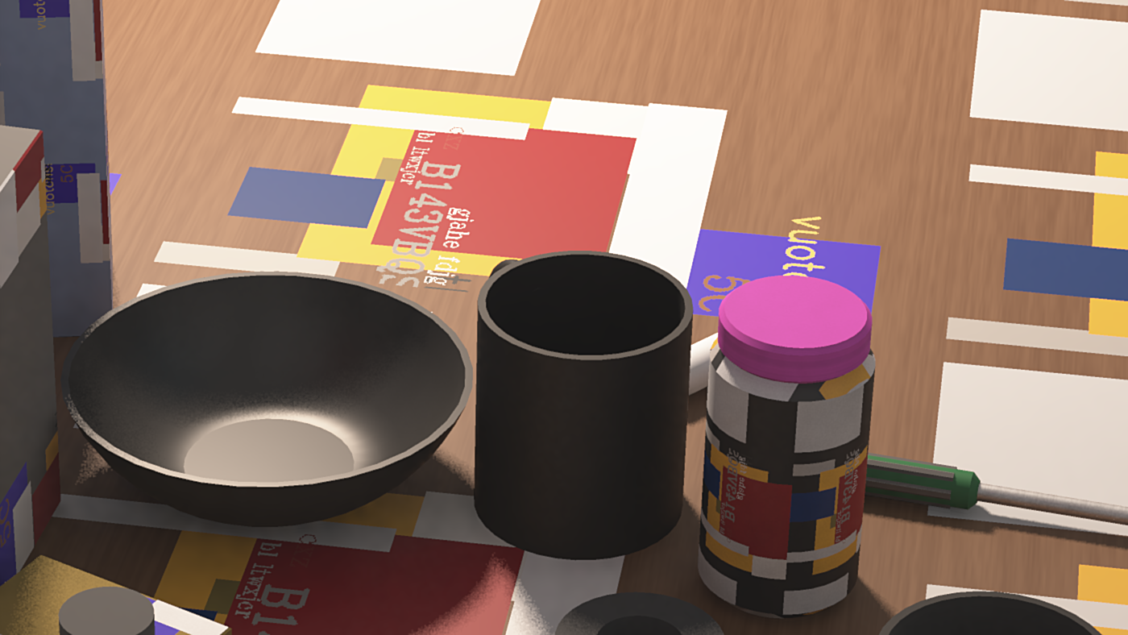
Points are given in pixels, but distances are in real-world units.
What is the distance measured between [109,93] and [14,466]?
398mm

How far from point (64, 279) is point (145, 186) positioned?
0.138 metres

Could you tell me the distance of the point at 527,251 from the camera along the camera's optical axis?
63.85 inches

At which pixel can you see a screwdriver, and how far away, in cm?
(970,490), 144.5 cm

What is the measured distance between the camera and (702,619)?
4.440 ft

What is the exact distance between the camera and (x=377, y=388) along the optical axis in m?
1.491

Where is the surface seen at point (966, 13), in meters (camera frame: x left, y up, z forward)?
(-0.200, 0.151, 1.841)

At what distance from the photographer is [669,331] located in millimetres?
1434

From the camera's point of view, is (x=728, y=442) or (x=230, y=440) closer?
(x=728, y=442)

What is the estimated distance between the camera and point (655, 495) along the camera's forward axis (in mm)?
1416

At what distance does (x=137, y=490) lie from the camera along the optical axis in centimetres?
145.0

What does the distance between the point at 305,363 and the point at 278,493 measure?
0.136 meters

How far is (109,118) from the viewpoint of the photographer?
171.9 centimetres

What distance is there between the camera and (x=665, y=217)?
1652mm

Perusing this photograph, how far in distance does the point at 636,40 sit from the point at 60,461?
0.454 metres

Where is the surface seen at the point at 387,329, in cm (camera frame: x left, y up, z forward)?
(7.1, -0.5, 149.5)

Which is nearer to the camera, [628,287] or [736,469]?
[736,469]

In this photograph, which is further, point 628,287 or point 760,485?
point 628,287

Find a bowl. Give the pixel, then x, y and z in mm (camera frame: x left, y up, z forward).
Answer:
[267, 394], at (120, -31, 1500)
